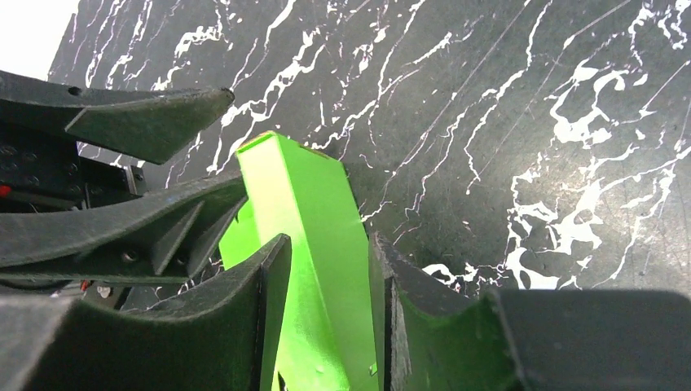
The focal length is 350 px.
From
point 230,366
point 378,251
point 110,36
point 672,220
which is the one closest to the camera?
point 230,366

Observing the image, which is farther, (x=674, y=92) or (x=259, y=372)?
(x=674, y=92)

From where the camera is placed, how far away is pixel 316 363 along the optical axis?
0.15m

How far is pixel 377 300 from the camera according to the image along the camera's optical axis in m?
0.11

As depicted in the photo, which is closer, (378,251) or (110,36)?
(378,251)

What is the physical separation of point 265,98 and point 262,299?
22.4 cm

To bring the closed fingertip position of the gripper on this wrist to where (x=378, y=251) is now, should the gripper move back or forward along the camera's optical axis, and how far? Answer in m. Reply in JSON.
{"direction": "back", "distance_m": 0.032}

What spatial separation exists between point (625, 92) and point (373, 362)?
0.589ft

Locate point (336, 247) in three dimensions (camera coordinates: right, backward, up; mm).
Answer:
(-5, -185, -25)

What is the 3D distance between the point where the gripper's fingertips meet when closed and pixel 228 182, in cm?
6.5

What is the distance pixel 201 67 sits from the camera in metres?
0.33

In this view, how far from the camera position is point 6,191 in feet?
0.52

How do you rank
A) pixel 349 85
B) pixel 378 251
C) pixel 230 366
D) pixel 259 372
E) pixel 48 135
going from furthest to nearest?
pixel 349 85 > pixel 48 135 > pixel 378 251 > pixel 259 372 > pixel 230 366

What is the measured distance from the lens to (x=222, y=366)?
0.07 metres

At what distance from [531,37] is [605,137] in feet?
0.22

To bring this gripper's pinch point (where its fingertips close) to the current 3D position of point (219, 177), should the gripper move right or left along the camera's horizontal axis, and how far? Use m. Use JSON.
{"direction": "left", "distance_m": 0.056}

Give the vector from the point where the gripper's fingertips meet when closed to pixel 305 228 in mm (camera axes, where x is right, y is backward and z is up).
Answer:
(-11, -14, 4)

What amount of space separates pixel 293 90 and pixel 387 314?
0.22 m

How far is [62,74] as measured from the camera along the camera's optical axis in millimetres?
472

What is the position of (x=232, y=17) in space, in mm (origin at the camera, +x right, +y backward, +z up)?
(-101, -313, 162)

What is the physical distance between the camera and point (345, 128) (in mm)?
248

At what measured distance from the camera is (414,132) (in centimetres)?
22.3

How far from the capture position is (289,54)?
278 millimetres

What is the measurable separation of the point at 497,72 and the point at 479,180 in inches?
2.46

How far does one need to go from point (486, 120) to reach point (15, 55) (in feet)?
2.06

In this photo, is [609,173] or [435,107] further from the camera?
[435,107]

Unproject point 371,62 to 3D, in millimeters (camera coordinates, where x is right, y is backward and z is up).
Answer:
(18, -241, 94)
